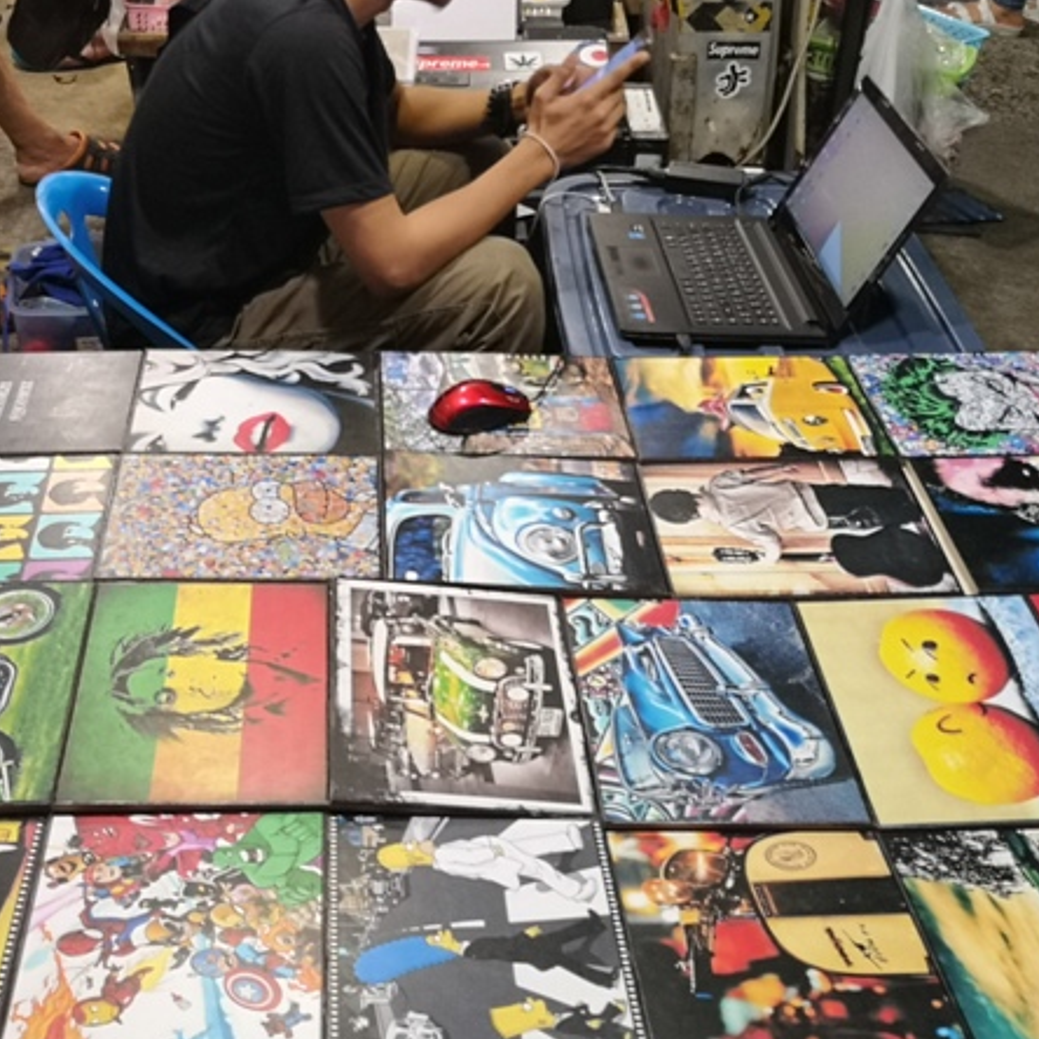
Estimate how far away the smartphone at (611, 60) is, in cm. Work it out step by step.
Edge pixels: (578, 82), (644, 49)
True size parallel to the image plane: about 9.2 cm
Size in the image = sqrt((644 - 578)^2 + (82 - 49)^2) = 74 px
Focal length: about 1510 px
Distance = focal length * true size / size in the image = 1510 * 9.2 / 74 = 187.7 cm
